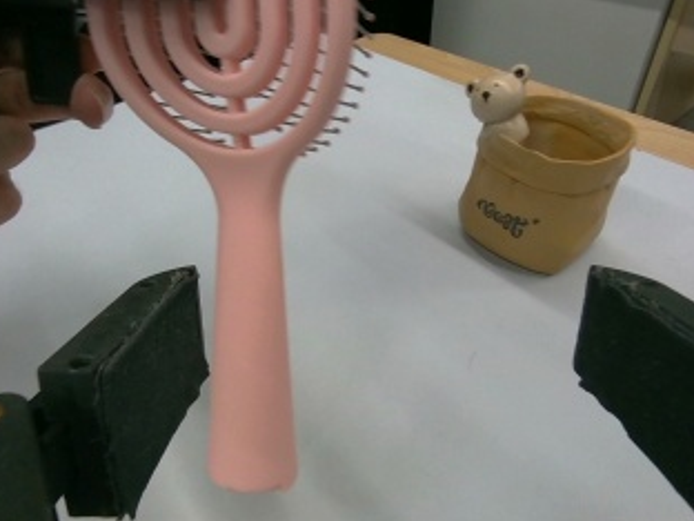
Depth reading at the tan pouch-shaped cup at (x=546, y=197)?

In this image, the depth of the tan pouch-shaped cup at (x=546, y=197) is roughly 24.6 cm.

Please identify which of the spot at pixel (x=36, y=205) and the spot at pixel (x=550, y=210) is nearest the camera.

Of the spot at pixel (x=36, y=205) and the spot at pixel (x=550, y=210), the lower depth value goes to the spot at pixel (x=550, y=210).

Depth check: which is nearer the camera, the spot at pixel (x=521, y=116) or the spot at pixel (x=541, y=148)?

Looking at the spot at pixel (x=521, y=116) and the spot at pixel (x=541, y=148), the camera sits closer to the spot at pixel (x=521, y=116).

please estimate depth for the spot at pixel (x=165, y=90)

Relative to the camera, the spot at pixel (x=165, y=90) sits at a depth of 12.8 cm.

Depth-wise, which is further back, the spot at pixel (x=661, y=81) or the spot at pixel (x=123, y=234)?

As for the spot at pixel (x=661, y=81) and the spot at pixel (x=123, y=234), the farther away is the spot at pixel (x=661, y=81).

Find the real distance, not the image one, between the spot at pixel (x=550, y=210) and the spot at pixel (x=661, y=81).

The distance of the spot at pixel (x=550, y=210) from the spot at pixel (x=661, y=81) is about 134.8 cm.

